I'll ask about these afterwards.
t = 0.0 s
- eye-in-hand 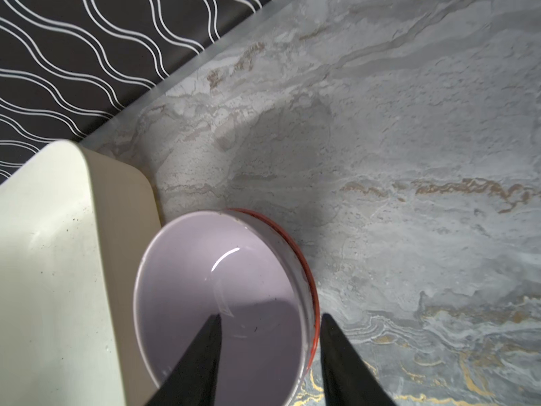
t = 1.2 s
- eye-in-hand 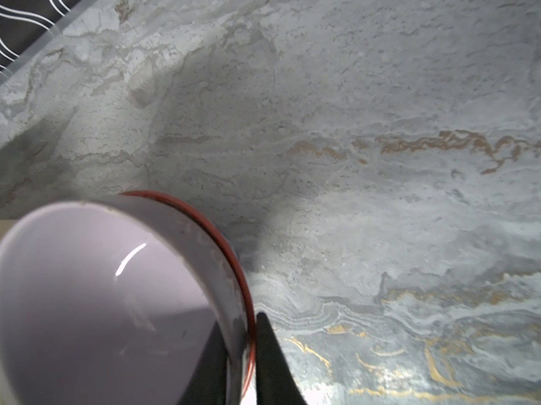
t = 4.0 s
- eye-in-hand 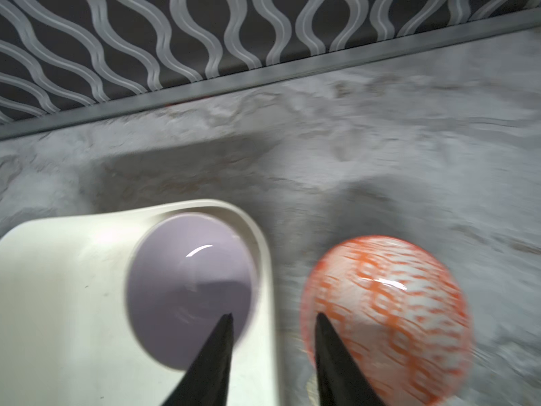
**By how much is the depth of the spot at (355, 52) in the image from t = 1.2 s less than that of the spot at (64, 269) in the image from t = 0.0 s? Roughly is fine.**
154 mm

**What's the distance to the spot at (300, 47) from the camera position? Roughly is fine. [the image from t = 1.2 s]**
about 148 mm

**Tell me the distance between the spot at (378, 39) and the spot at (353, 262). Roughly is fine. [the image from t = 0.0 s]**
about 175 mm

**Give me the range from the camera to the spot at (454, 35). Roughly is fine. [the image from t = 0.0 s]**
about 170 mm

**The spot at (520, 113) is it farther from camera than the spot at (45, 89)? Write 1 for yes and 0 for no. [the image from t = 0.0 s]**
0

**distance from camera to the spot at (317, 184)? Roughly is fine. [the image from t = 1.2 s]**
about 149 mm

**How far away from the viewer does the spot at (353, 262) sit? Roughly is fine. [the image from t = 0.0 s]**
about 182 mm

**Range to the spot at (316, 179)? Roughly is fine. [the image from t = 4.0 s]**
about 246 mm

